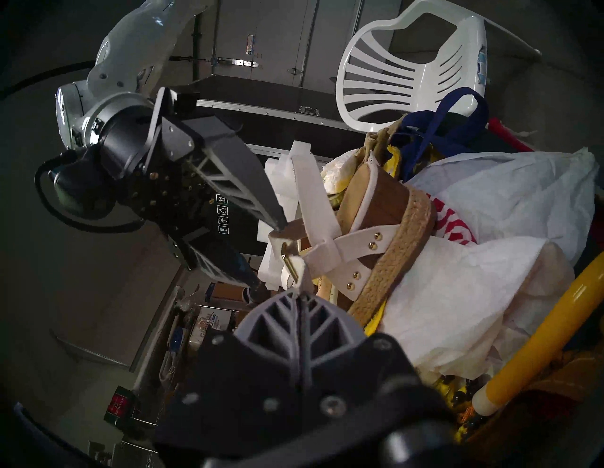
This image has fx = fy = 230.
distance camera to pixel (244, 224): 1.535 metres
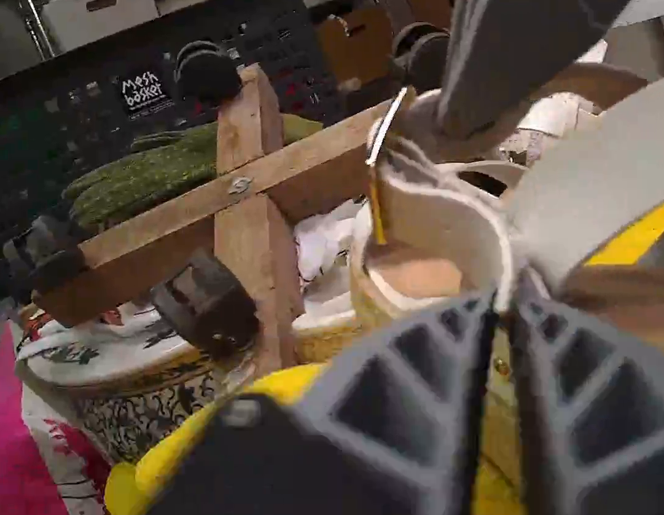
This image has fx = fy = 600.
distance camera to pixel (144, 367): 0.416 metres
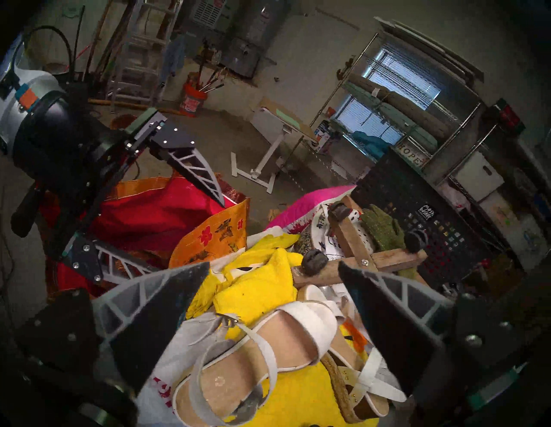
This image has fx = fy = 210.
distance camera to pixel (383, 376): 0.271 metres
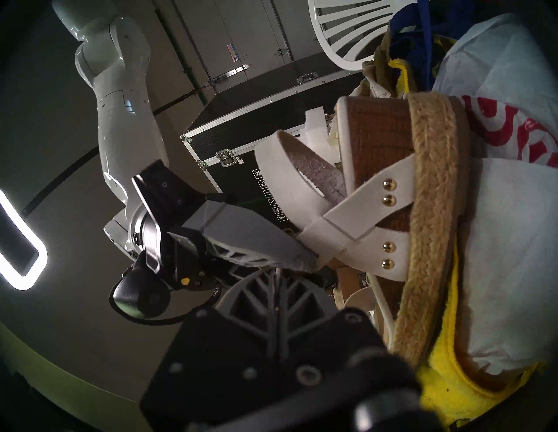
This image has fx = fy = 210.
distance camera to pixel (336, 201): 0.103 metres
